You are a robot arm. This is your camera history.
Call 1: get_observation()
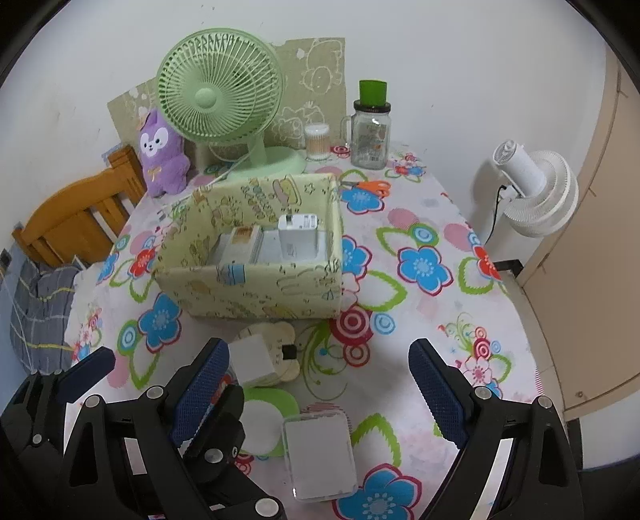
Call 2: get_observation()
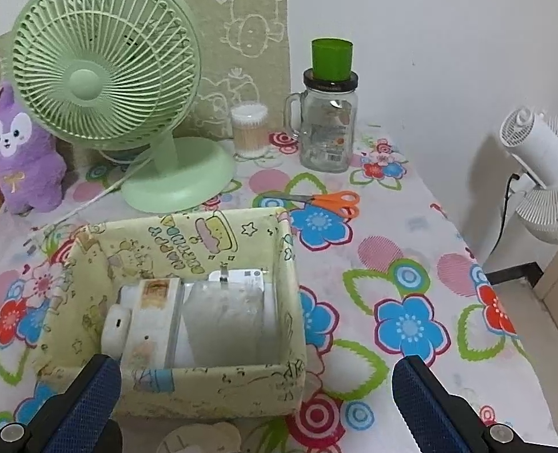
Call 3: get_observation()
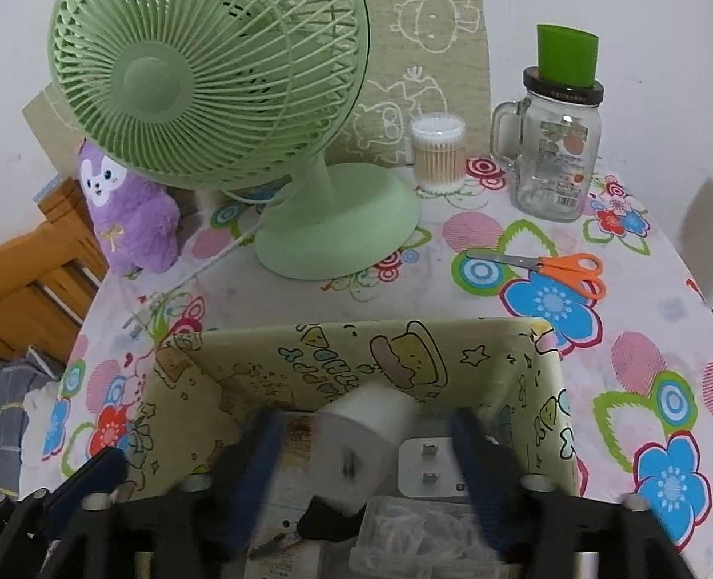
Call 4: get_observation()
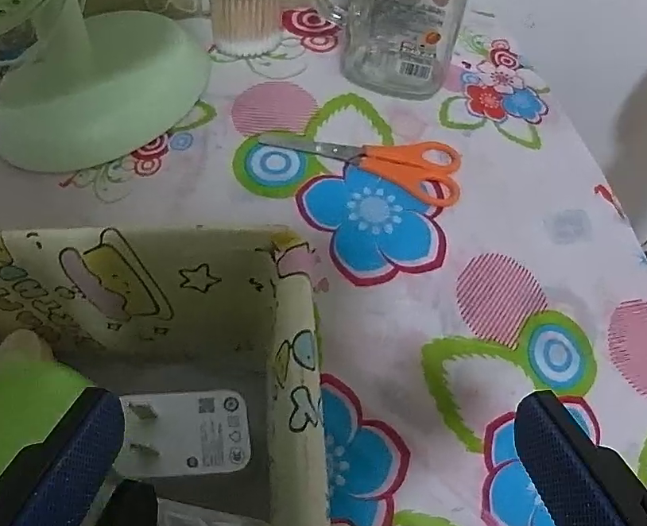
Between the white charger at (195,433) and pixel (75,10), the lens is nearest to the white charger at (195,433).
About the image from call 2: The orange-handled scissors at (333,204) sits 46 cm from the camera.
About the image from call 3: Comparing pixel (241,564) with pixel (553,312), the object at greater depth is pixel (553,312).
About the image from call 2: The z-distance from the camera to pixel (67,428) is 7 cm.
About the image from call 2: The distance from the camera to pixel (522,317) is 111 cm.
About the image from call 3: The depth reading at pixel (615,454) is 16 cm.
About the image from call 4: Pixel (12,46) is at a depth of 33 cm.
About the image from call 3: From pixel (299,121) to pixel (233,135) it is 4 cm.
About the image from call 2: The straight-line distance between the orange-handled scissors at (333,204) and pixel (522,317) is 116 cm.
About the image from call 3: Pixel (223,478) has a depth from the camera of 7 cm.
